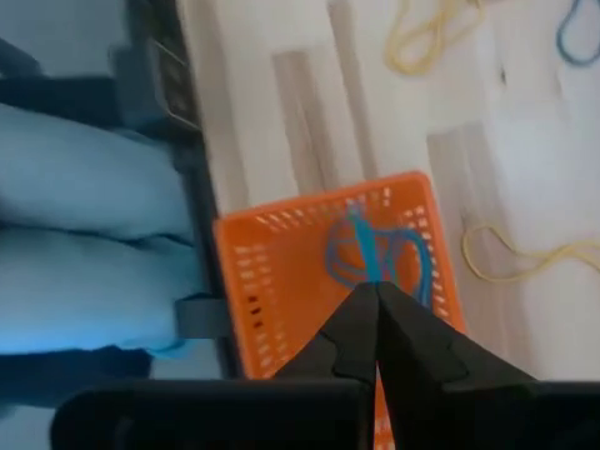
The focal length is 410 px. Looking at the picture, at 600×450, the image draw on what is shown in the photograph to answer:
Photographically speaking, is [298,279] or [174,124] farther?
[298,279]

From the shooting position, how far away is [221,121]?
0.900 feet

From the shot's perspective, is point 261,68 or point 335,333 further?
point 261,68

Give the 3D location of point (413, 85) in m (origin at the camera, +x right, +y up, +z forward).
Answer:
(0.073, 0.089, 0.255)

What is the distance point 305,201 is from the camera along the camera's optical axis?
20.9cm

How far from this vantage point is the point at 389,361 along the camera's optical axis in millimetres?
85

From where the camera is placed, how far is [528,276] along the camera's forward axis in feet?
0.788

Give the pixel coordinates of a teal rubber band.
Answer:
[355, 245]

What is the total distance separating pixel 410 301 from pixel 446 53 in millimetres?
217

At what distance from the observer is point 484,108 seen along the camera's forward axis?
0.247 meters

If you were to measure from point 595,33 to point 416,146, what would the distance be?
0.131 m

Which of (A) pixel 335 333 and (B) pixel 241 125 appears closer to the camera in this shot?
(A) pixel 335 333

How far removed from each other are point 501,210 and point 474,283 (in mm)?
49

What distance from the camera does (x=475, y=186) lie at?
0.810 ft

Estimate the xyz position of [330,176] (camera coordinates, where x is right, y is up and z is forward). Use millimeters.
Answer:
(20, 31, 262)

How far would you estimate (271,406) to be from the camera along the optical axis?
0.118 ft

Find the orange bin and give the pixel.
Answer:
[263, 290]

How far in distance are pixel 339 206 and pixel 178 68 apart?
0.128m

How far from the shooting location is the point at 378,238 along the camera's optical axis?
253mm
